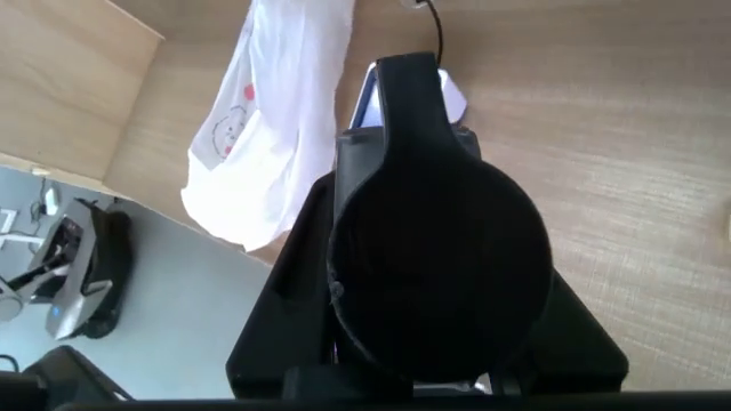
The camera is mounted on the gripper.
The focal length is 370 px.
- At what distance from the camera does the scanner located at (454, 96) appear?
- Approx. 379mm.
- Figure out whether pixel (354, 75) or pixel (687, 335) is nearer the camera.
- Pixel (687, 335).
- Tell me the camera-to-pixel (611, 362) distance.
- Approx. 69mm.
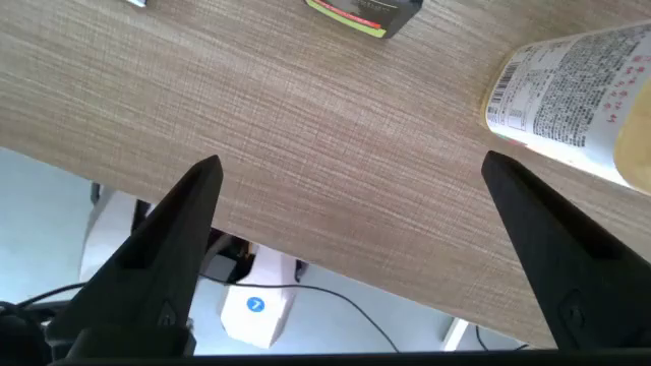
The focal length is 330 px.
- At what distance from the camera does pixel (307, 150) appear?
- Approx. 234mm.
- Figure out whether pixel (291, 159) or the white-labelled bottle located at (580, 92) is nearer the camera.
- The white-labelled bottle located at (580, 92).
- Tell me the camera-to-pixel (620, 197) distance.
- Approx. 230mm.
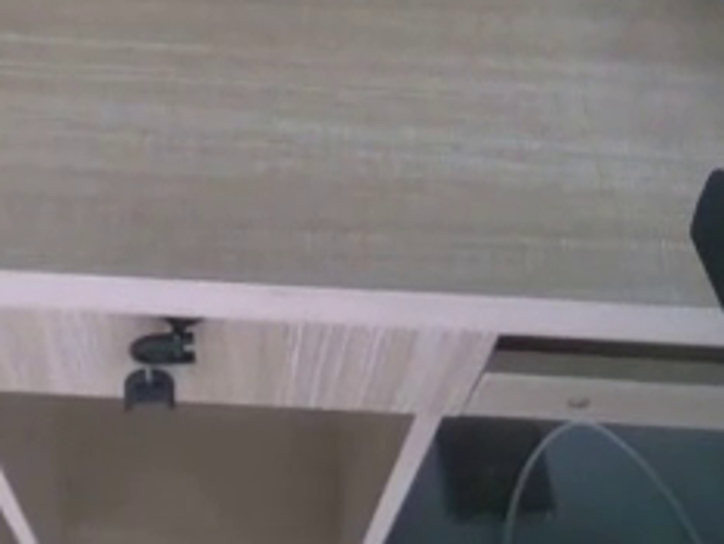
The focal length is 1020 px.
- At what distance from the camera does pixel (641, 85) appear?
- Approx. 485mm.
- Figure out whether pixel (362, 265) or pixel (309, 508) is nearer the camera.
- Pixel (362, 265).
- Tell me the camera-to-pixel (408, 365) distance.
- Approx. 487mm.
